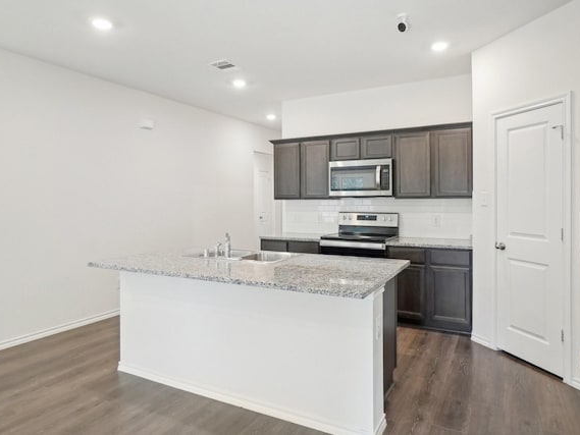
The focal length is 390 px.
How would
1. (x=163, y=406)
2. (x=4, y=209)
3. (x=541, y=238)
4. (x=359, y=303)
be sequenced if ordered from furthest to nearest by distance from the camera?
(x=4, y=209) > (x=541, y=238) > (x=163, y=406) > (x=359, y=303)

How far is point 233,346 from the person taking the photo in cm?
253

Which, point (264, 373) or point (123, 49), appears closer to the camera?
point (264, 373)

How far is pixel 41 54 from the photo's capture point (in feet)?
12.0

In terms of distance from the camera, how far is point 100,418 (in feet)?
7.78

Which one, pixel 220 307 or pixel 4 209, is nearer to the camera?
pixel 220 307

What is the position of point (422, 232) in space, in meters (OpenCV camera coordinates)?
(1.54, 0.18, 4.50)

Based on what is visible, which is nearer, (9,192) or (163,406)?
(163,406)

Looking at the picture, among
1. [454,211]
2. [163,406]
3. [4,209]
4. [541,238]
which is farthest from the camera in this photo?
[454,211]

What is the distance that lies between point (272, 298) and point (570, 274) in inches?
82.7

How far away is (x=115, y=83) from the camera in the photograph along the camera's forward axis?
4.50 m

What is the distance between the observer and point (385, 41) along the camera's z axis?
3.39 m

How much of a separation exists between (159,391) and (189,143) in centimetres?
366

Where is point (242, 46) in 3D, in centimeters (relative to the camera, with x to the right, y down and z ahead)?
(-43, -154, 351)

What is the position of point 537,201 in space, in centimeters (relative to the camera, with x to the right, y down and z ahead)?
(189, -12, 295)

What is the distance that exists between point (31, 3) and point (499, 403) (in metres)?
4.14

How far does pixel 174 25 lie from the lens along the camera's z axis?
312 centimetres

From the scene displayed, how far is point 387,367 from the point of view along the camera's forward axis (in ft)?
8.29

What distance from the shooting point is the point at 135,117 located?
187 inches

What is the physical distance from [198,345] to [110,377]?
0.80 metres

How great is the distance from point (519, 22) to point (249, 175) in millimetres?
4583

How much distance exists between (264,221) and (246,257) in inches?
164

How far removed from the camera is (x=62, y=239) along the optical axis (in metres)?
4.01
